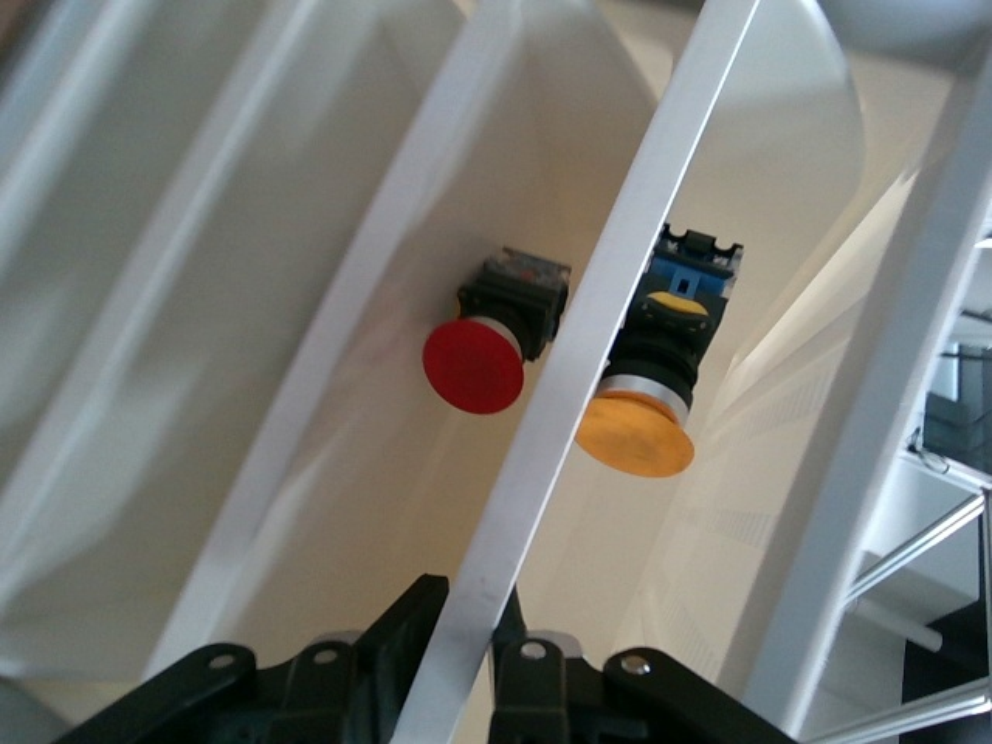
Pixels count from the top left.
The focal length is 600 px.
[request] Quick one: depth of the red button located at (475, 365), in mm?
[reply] It's 215 mm away.
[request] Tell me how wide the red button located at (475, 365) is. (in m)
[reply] 0.035 m
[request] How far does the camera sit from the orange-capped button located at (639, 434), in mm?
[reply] Roughly 194 mm.
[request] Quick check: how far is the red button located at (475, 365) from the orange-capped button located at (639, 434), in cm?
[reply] Roughly 6.2 cm.
